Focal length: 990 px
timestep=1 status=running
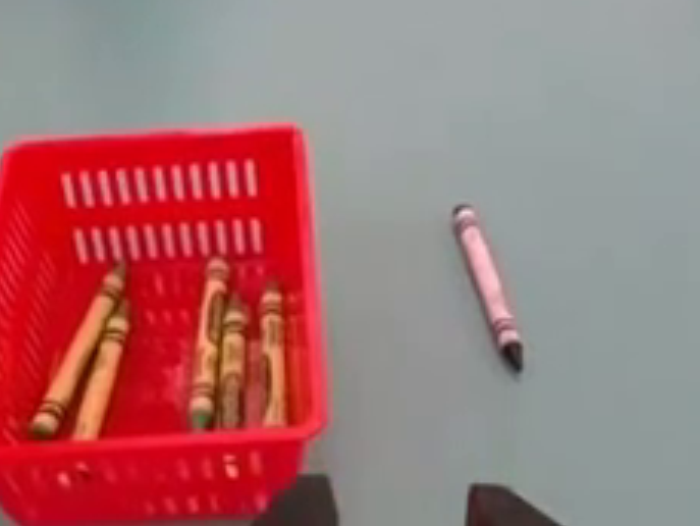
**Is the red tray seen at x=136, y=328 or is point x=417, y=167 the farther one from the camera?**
point x=417, y=167

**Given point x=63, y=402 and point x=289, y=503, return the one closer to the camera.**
point x=289, y=503

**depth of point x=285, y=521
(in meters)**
0.089 m

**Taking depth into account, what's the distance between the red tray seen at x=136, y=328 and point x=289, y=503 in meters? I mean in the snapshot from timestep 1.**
0.293 m

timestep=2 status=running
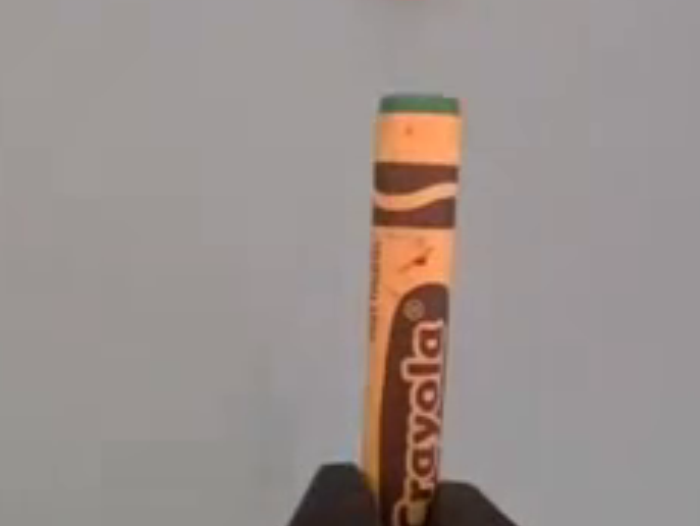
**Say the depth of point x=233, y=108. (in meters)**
0.210 m

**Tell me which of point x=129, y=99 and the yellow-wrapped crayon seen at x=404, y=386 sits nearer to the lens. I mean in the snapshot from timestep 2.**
the yellow-wrapped crayon seen at x=404, y=386

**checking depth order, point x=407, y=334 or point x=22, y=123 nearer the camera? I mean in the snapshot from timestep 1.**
point x=407, y=334

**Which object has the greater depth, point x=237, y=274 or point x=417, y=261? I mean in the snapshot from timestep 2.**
point x=237, y=274

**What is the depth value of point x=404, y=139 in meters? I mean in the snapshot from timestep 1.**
0.476 m

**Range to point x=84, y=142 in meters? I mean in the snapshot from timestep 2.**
0.203 m

